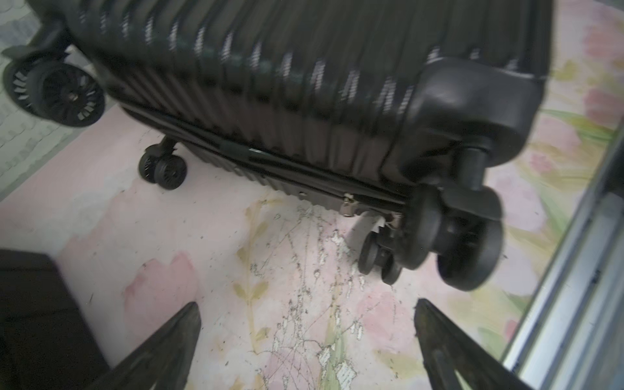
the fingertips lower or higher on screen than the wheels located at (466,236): lower
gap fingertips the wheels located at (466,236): 86 millimetres
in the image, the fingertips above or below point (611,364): above
